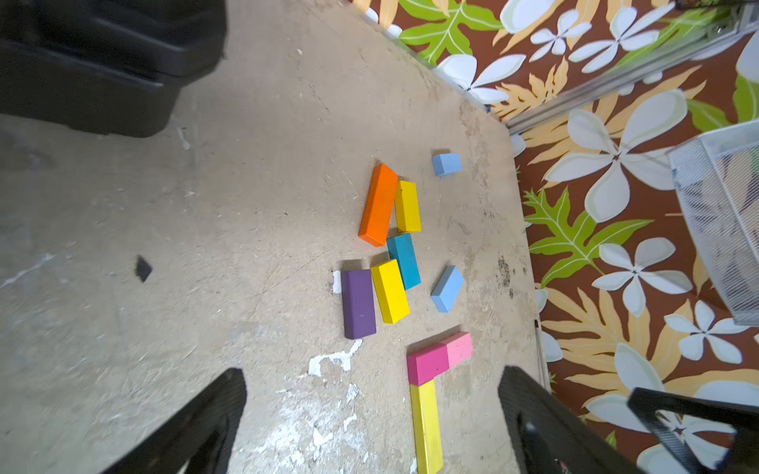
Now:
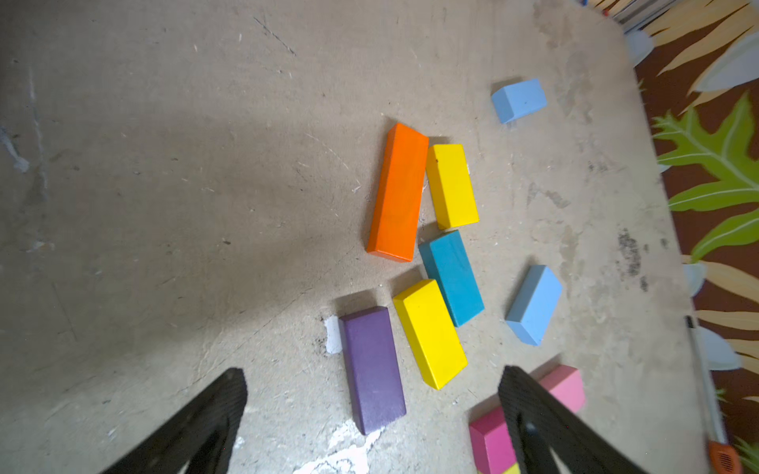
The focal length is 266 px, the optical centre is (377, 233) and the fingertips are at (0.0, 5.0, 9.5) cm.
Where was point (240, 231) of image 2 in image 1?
[292, 209]
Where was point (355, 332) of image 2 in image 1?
[352, 279]
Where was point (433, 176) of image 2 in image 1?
[398, 199]
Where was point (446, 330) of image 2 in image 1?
[400, 289]
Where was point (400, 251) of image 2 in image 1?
[378, 238]
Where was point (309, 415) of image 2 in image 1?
[321, 326]
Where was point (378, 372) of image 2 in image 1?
[363, 304]
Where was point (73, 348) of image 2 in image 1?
[204, 257]
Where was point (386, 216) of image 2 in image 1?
[372, 215]
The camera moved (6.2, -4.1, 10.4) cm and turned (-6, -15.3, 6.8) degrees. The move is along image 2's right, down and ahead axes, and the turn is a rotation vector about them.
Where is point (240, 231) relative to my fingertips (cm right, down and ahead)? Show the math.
Match in image 1: (292, 209)
Lens distortion: small
Without the rotation = (292, 209) rotated by (6, 15.3, -6.8) degrees = (361, 188)
Parallax in x = 361 - 240 = 121 px
Pixels from centre = 361 - 377 = -16 px
Depth = (focal length * move right - pixels from centre * move ahead) / parallax = (266 * 6.2 - (-16) * 10.4) / 121 = (1649.2 - (-166.4)) / 121 = 1815.6 / 121 = 15.0 cm
Right of the camera = (x - centre x) * depth / focal length = (240 - 377) * 15.0 / 266 = -7.7 cm
Down from the camera = (y - centre y) * depth / focal length = (231 - 233) * 15.0 / 266 = -0.1 cm
Offset = (right, down, depth) - fingertips = (-7.7, -0.1, 15.0) - (0.0, 5.0, 9.5) = (-7.7, -5.1, 5.5) cm
Would the fingertips close on that exact spot? no
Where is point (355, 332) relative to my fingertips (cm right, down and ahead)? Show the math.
Match in image 1: (352, 279)
Lens distortion: small
Without the rotation = (352, 279) rotated by (6, 15.3, -6.8) degrees = (427, 249)
Parallax in y = 249 - 332 = -83 px
Pixels from centre = 249 - 233 = 16 px
Depth = (focal length * move down - pixels from centre * move ahead) / parallax = (266 * (-4.1) - 16 * 10.4) / (-83) = (-1090.6 - 166.4) / (-83) = -1257 / (-83) = 15.1 cm
Right of the camera: about -1.3 cm
Down from the camera: about 5.3 cm
Offset = (right, down, depth) - fingertips = (-1.3, 5.3, 15.1) - (0.0, 5.0, 9.5) = (-1.3, 0.3, 5.6) cm
Would the fingertips close on that exact spot? no
